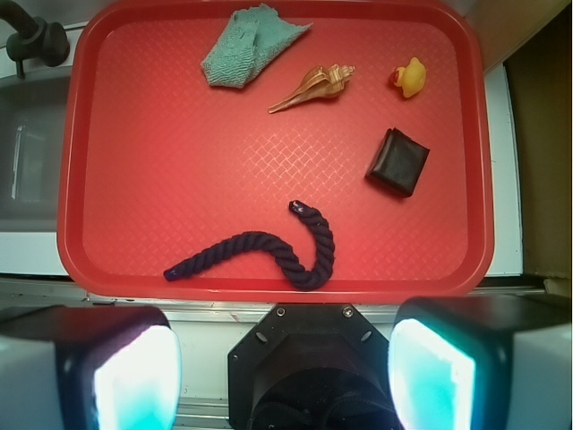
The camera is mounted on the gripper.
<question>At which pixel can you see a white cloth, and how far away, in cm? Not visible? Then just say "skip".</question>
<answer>skip</answer>
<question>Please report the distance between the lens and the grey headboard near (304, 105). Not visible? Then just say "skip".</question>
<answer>skip</answer>
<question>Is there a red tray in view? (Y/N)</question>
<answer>Y</answer>
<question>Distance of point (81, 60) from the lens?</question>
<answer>roughly 26.8 centimetres</answer>
